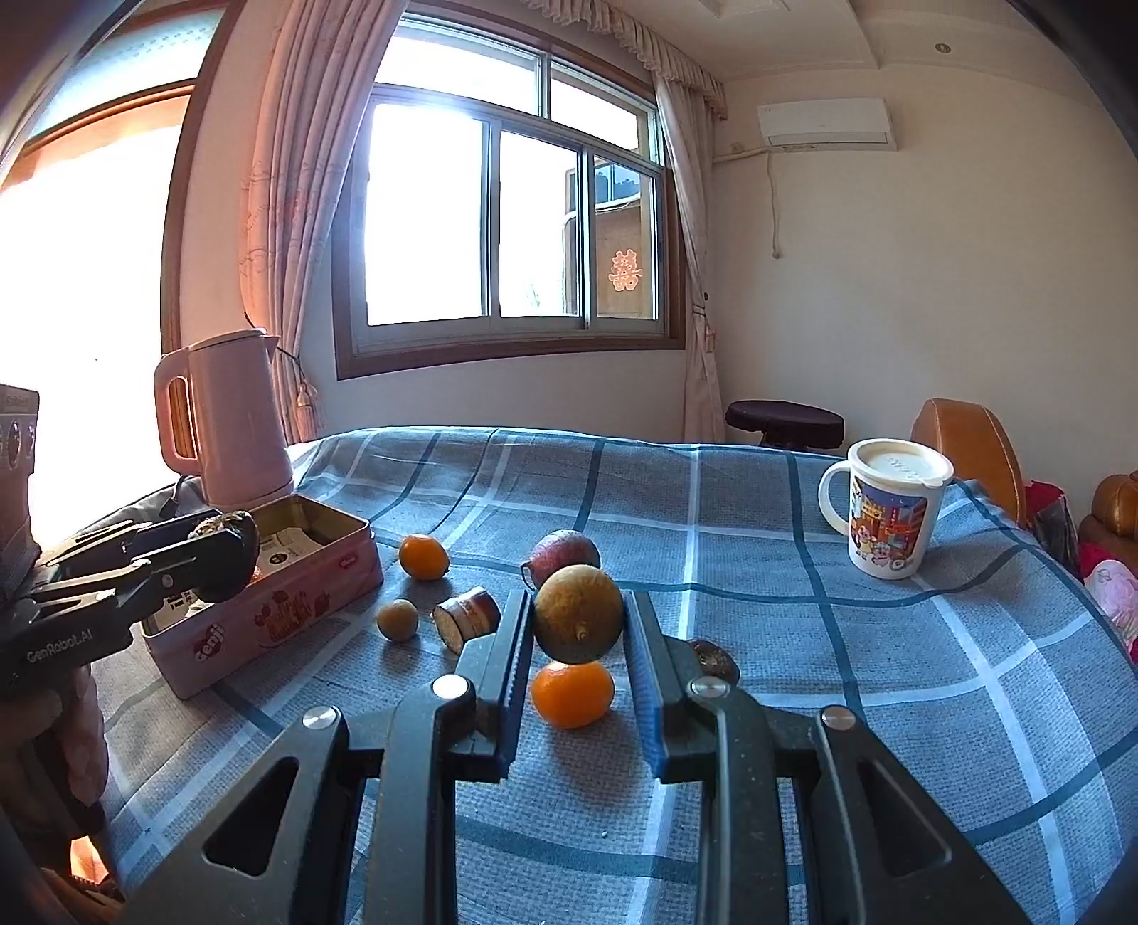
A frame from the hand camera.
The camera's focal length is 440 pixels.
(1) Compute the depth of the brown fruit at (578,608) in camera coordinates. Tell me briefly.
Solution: 11.0 centimeters or so.
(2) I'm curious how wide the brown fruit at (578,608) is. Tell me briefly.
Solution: Something like 2.4 centimeters.
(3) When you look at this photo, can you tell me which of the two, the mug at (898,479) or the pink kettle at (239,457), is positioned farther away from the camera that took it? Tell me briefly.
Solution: The pink kettle, I'd say.
